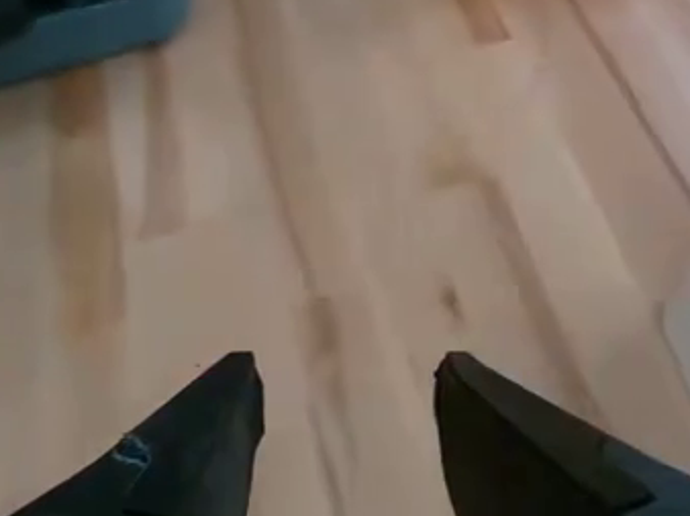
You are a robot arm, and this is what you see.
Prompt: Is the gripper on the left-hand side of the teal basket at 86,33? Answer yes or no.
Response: No

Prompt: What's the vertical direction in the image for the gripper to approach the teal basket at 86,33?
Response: Up

